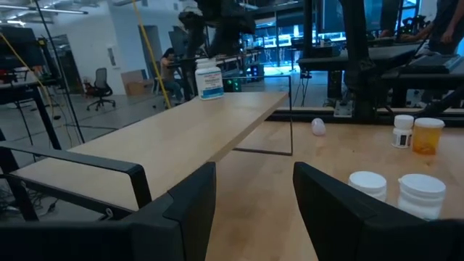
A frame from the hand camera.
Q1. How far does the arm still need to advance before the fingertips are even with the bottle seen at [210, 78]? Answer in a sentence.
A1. Counting only the direction the gripper points, the bottle seen at [210, 78] is ahead of the jaw tips by 391 mm.

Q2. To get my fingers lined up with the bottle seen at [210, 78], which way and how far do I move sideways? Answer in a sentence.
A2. In the left-right direction, the bottle seen at [210, 78] is displaced from the claw by 59 mm to the left.

